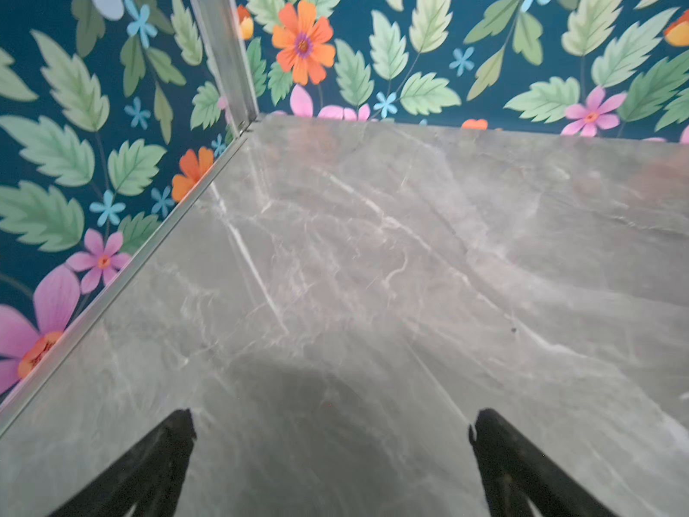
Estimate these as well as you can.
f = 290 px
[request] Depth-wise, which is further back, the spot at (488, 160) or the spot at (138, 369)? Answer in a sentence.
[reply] The spot at (488, 160) is deeper.
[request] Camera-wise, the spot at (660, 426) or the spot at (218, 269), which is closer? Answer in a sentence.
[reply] That's the spot at (660, 426).
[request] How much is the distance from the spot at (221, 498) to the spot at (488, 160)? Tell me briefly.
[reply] Estimated: 0.366 m.
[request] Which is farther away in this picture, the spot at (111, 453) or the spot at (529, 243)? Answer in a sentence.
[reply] The spot at (529, 243), it's more distant.
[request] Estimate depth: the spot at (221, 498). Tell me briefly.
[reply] Looks like 0.147 m.
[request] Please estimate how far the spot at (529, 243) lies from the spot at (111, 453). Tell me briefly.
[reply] Best guess: 0.327 m.
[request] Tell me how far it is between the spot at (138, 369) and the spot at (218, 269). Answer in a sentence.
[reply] That's roughly 0.087 m.
